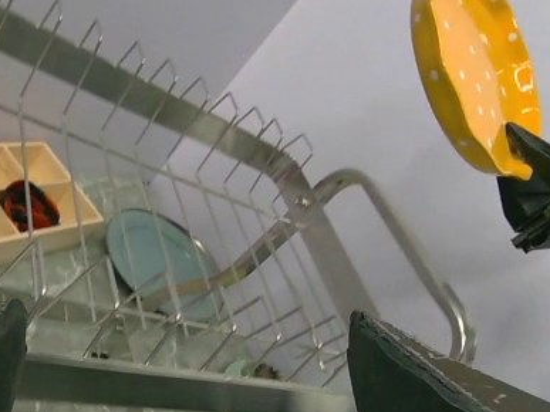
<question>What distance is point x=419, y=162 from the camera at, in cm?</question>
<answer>82.3</answer>
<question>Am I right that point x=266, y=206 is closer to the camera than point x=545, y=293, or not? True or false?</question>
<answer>false</answer>
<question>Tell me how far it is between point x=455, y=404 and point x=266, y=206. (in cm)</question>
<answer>86.1</answer>
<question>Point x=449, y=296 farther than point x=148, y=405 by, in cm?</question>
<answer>15.6</answer>
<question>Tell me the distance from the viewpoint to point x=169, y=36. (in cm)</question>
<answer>81.7</answer>
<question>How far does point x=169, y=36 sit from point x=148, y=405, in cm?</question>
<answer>68.1</answer>
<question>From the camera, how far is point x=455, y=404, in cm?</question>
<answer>8.7</answer>
